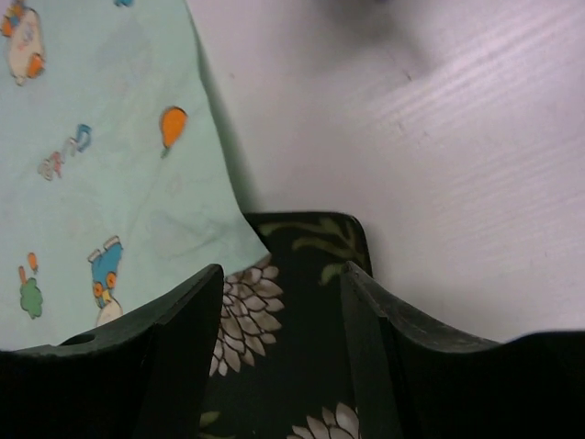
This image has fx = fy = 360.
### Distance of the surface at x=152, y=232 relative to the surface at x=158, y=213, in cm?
1.8 cm.

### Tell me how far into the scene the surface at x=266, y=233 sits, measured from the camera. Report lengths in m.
0.240 m.

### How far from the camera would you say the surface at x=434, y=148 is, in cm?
19.8 cm.

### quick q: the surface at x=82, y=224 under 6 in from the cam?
No.

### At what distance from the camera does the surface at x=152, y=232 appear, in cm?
30.4 cm.

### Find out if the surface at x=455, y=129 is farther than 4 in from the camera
Yes.

